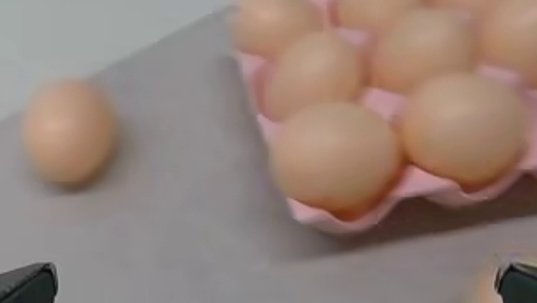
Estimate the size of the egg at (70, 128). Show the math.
Actual size: about 4.3 cm
Endpoints: (70, 81), (70, 185)
Apparent size = 185 - 81 = 104 px
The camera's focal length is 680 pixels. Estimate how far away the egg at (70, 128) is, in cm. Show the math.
Distance from the camera = focal length * actual size / apparent size = 680 * 4.3 / 104 = 28.1 cm
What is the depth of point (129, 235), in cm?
26.6
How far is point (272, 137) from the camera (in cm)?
25.8
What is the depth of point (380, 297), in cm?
23.6
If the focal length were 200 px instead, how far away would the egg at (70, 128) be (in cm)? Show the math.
Distance from the camera = focal length * actual size / apparent size = 200 * 4.3 / 104 = 8.3 cm
